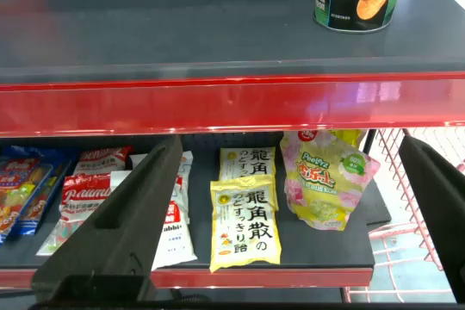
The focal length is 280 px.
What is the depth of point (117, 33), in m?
0.24
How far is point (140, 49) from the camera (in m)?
0.22
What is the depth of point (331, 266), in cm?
49.0
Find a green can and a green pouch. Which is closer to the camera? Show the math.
Green can: pixel (355, 13), depth: about 22.0 cm
Green pouch: pixel (325, 185), depth: about 46.1 cm
Comparison: 22.0 < 46.1
Answer: green can
